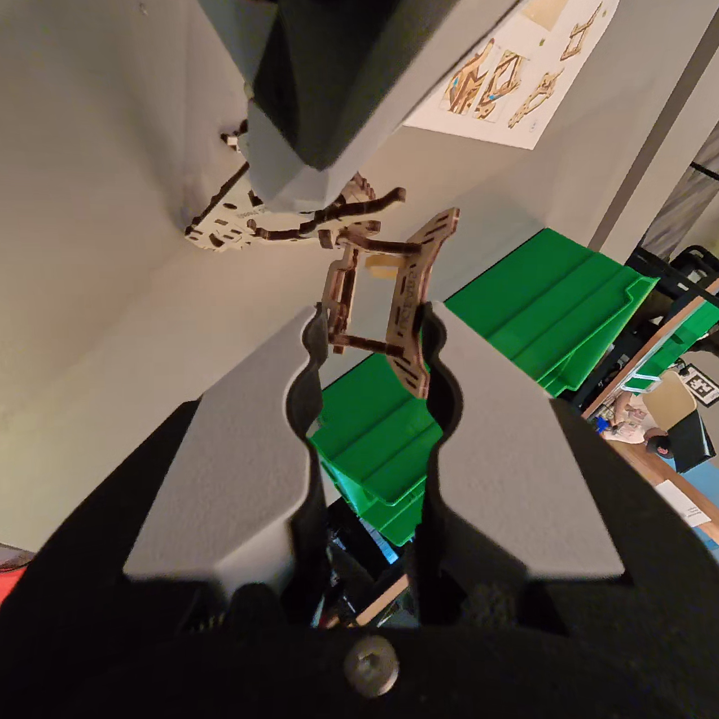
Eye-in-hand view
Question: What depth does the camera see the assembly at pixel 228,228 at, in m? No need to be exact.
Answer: Looks like 0.17 m.

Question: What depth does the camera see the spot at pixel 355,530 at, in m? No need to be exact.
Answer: It's about 2.72 m away.

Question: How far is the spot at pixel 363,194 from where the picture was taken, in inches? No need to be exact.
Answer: 5 in, roughly.

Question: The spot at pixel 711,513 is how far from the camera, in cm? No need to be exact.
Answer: It's 379 cm away.

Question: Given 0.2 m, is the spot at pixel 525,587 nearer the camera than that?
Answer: Yep.

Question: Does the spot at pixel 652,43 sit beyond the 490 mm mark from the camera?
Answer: Nope.

